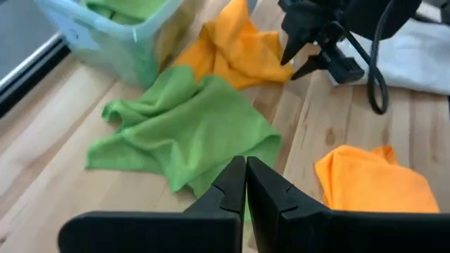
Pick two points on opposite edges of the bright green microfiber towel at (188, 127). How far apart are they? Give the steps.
Physical span: about 17.5 cm
Edges: (172, 190), (202, 78)
Span in pixels = sqrt((202 - 172)^2 + (190 - 78)^2) = 116 px
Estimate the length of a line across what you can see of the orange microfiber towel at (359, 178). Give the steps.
Physical span: about 17.2 cm
Edges: (318, 177), (426, 180)
Span in pixels = sqrt((426 - 318)^2 + (180 - 177)^2) = 108 px
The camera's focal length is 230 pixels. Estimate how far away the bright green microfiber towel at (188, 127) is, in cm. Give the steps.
Distance from the camera = focal length * physical span / span in pixels = 230 * 17.5 / 116 = 34.7 cm
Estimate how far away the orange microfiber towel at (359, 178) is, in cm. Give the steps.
Distance from the camera = focal length * physical span / span in pixels = 230 * 17.2 / 108 = 36.6 cm
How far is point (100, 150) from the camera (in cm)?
31.3
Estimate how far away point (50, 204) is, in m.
0.286
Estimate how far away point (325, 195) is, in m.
0.358
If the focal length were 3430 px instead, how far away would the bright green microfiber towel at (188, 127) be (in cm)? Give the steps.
Distance from the camera = focal length * physical span / span in pixels = 3430 * 17.5 / 116 = 517.5 cm
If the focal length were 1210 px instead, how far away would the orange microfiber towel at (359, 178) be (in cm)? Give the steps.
Distance from the camera = focal length * physical span / span in pixels = 1210 * 17.2 / 108 = 192.7 cm
